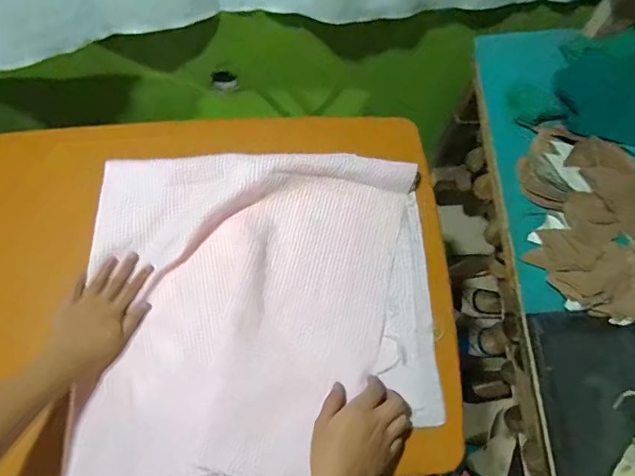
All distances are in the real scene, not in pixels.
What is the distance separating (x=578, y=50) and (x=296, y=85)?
54.1cm

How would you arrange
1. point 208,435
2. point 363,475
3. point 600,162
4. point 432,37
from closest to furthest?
point 363,475
point 208,435
point 600,162
point 432,37

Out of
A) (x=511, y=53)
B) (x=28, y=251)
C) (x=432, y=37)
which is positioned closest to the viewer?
(x=28, y=251)

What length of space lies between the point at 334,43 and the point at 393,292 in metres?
0.598

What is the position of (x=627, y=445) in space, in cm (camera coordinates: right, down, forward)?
(39.0, 26.4, 56.4)

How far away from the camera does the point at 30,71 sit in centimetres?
82.4

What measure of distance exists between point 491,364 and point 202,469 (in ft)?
2.849

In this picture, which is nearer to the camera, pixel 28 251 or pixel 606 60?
pixel 28 251

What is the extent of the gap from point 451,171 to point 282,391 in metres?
0.776

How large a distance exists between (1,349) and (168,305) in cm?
31.7

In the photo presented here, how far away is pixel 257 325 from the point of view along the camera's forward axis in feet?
1.695

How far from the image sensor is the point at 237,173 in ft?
1.826

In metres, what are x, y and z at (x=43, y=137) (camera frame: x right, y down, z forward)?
(-0.400, -0.146, 0.618)

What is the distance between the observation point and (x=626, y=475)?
1.792ft

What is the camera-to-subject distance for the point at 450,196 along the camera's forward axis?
133.9 centimetres

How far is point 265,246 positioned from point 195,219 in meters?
0.097

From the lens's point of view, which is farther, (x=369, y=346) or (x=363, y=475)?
(x=369, y=346)

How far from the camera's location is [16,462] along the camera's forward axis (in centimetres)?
45.5

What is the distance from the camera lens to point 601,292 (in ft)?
2.011

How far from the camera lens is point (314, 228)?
1.886 ft

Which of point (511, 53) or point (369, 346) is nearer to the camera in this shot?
point (369, 346)

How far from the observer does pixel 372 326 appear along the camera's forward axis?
52.9 cm

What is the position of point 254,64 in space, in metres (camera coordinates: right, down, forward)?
(-0.139, -0.377, 0.956)
